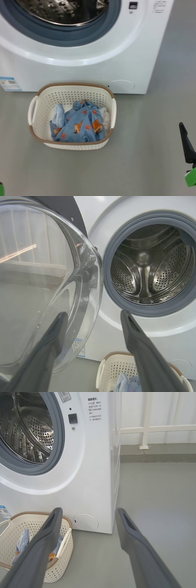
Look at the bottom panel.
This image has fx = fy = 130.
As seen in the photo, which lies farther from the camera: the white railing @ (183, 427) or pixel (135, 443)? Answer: pixel (135, 443)
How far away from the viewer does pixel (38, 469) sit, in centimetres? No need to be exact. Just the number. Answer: 44
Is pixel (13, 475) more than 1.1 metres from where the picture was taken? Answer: nope
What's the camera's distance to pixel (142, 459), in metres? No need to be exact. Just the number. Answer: 1.05
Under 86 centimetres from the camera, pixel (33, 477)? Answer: yep
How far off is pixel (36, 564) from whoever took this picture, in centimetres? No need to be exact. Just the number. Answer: 6
